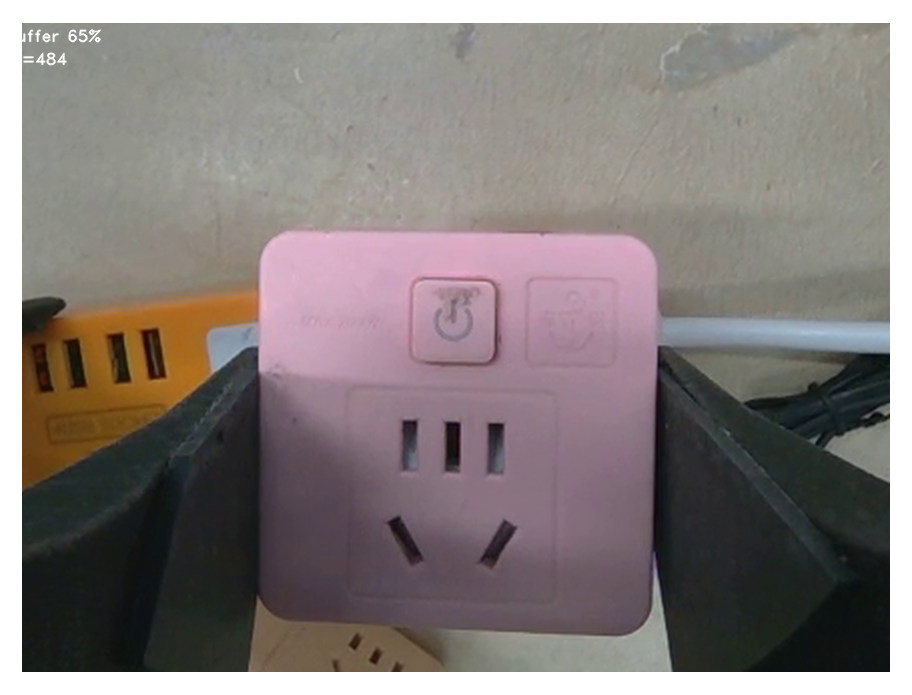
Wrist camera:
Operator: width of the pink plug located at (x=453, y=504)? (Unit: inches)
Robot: 2.2 in
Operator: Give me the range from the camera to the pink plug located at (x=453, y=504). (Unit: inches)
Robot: 4.8 in
